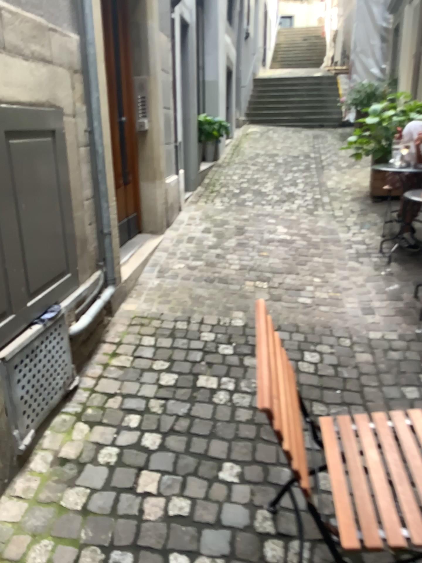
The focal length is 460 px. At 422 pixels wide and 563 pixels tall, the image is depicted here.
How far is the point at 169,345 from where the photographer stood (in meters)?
2.59

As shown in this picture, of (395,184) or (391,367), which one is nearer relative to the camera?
(391,367)

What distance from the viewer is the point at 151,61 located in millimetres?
3828

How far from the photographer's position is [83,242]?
2410mm

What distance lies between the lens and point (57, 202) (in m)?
2.06

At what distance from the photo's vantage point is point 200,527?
158 cm

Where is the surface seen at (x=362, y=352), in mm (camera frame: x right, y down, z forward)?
(852, 427, 2568)

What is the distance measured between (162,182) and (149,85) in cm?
82

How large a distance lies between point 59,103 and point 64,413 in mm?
1376

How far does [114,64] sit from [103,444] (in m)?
2.73

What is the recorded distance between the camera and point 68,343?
216cm

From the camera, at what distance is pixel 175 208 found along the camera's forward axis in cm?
455

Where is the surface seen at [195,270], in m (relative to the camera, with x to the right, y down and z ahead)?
(-0.11, -0.04, 3.56)

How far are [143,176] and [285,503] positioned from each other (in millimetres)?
3030

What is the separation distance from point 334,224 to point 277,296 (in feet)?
5.94

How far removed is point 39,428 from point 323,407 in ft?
4.12

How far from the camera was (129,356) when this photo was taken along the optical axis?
247 cm

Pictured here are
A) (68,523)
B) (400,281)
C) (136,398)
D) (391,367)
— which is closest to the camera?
(68,523)

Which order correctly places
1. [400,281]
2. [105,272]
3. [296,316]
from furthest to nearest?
[400,281] → [296,316] → [105,272]

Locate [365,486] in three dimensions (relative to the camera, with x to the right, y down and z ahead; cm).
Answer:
(43, 59, 128)

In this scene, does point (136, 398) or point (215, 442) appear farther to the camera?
point (136, 398)

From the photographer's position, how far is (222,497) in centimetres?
170

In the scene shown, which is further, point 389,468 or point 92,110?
point 92,110
